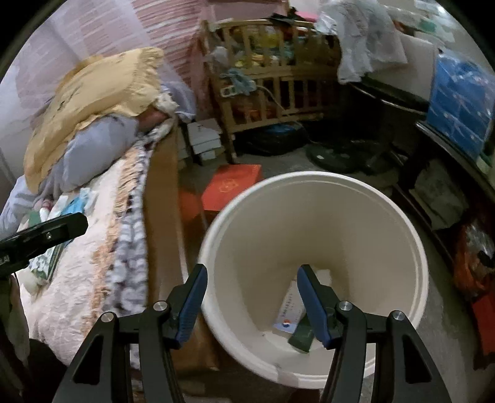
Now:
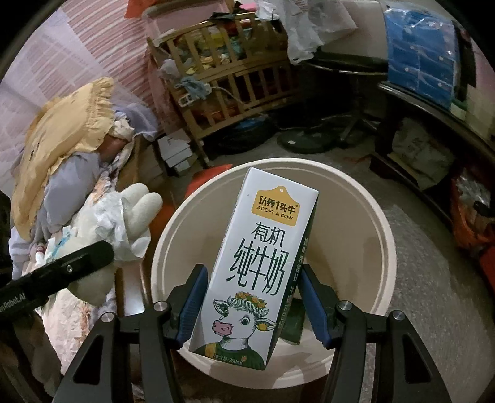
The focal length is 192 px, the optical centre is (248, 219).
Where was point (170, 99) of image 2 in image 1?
[208, 87]
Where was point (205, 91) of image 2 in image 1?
[249, 87]
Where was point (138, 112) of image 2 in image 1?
[180, 90]
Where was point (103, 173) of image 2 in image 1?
[138, 142]
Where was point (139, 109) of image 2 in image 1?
[182, 88]
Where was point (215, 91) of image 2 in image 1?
[258, 90]
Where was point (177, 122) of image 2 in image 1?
[210, 111]
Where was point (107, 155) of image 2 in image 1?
[145, 125]
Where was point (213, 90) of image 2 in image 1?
[258, 88]
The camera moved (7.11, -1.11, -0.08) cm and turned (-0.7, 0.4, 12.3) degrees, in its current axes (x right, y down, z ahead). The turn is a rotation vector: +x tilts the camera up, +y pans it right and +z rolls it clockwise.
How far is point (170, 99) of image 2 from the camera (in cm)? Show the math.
Same point in image 1: (208, 87)
Lens distortion: too large to triangulate
Depth ≈ 113.6 cm
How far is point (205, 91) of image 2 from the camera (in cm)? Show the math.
Same point in image 1: (249, 87)
Lens distortion: too large to triangulate
Depth ≈ 75.3 cm
